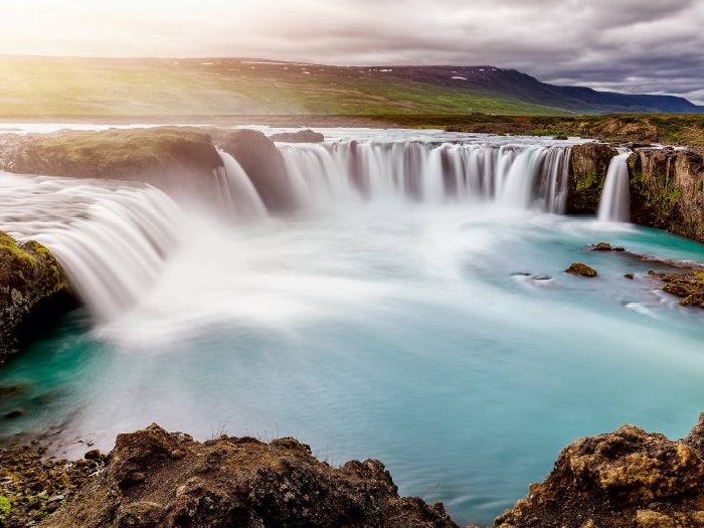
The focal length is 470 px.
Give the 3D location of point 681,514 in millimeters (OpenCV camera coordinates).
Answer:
(2281, 1731, 3194)

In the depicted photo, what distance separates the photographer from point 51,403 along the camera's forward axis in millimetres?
9433

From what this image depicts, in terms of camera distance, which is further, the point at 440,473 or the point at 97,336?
the point at 97,336

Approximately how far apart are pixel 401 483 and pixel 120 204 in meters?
15.3

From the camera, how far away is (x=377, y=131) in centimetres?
6784

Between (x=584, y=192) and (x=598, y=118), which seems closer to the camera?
(x=584, y=192)

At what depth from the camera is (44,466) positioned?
7.28 m

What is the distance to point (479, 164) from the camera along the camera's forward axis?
34.2 metres

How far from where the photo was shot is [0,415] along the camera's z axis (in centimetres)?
884

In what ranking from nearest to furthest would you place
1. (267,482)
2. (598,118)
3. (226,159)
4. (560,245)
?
1. (267,482)
2. (560,245)
3. (226,159)
4. (598,118)

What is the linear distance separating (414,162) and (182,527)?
33.9 meters

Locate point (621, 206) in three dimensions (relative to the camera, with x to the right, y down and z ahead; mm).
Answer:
(15845, -3383, 27212)

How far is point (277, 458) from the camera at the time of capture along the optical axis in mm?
4586

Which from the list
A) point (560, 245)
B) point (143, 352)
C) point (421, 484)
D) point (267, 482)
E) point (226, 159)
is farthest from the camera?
point (226, 159)

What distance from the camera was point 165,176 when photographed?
2349 cm

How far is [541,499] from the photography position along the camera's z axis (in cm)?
400

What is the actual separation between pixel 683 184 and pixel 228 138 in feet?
83.6

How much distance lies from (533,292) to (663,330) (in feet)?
14.3

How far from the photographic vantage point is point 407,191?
34948 millimetres

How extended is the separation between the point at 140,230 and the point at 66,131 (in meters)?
17.3

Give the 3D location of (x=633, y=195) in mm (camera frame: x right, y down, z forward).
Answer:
(16303, -3972, 26771)

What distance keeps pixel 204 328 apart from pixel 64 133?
73.7 ft

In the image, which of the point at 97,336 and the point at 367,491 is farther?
the point at 97,336
